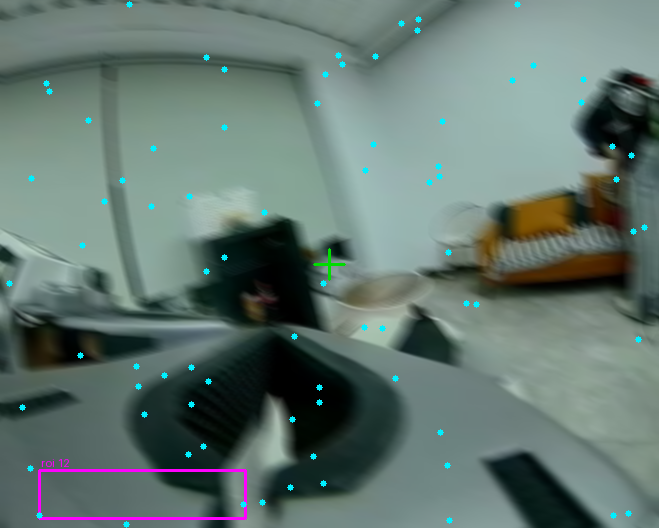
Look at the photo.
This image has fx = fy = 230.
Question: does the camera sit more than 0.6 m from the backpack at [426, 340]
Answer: yes

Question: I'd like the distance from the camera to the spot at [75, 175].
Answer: 0.73 m

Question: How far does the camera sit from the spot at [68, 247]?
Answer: 0.76 m

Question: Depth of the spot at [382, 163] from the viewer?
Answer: 2.30 m

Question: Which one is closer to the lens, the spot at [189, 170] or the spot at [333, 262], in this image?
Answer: the spot at [189, 170]

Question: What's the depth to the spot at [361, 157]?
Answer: 2.07 m

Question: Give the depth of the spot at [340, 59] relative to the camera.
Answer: 1.97 m

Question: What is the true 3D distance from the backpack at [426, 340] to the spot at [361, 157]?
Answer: 1.82 m

